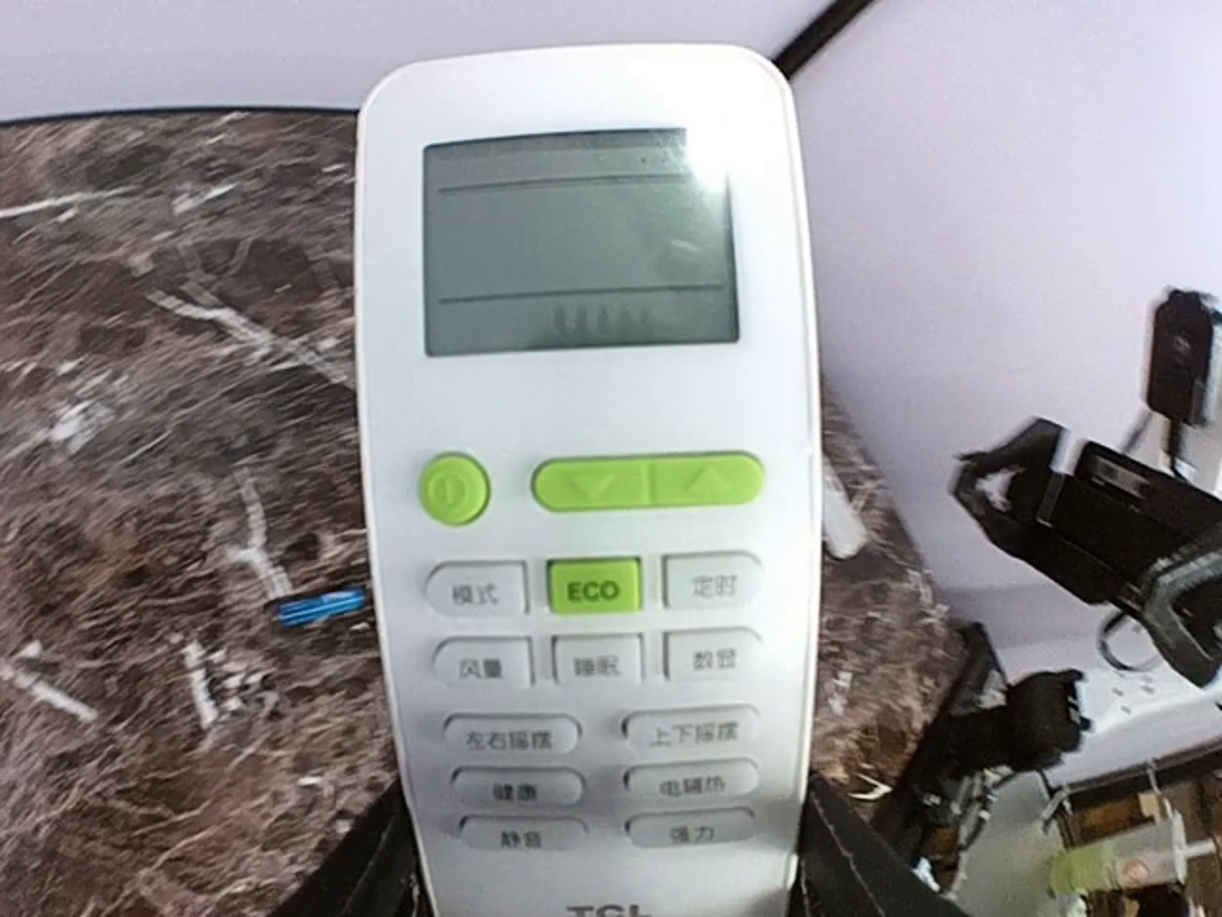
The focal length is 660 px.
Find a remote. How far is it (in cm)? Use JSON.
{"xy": [587, 354], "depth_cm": 7.3}
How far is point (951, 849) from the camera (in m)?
0.484
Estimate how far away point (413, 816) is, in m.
0.080
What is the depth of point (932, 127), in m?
0.623
